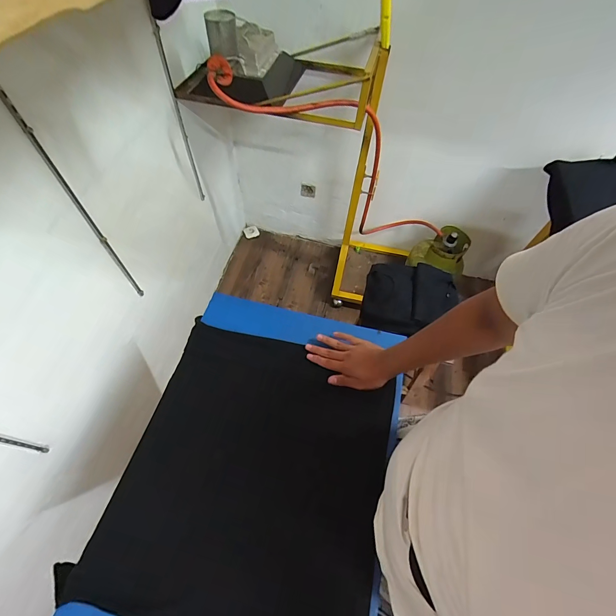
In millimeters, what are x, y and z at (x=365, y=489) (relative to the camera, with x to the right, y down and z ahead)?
(105, 332, 597)

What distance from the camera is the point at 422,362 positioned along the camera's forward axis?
59.3 centimetres

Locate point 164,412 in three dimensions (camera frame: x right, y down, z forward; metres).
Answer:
(-0.266, 0.195, 0.607)

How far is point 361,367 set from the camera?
0.673 meters

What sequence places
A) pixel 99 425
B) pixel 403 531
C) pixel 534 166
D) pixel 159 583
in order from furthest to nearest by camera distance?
1. pixel 534 166
2. pixel 99 425
3. pixel 159 583
4. pixel 403 531

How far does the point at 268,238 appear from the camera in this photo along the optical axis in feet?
6.292

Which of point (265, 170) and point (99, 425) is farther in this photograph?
point (265, 170)

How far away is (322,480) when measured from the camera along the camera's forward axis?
0.607m

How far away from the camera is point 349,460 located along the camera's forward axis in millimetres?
617

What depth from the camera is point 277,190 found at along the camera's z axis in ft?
5.644

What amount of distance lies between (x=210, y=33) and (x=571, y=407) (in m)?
1.150

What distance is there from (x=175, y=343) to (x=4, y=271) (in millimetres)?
717

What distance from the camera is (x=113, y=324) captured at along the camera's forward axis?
1.071 metres

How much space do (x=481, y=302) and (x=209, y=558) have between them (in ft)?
1.984

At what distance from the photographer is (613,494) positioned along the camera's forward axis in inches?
7.24

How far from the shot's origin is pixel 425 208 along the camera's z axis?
1524 millimetres

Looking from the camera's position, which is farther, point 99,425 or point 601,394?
point 99,425

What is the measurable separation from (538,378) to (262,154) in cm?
158.9

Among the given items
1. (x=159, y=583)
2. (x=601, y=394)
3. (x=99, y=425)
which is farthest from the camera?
(x=99, y=425)

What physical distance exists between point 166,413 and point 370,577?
1.464 feet

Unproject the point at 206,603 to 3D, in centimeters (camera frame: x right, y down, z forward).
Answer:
(-15.8, 45.9, 50.6)

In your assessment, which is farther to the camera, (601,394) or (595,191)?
(595,191)

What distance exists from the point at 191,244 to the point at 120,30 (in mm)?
739
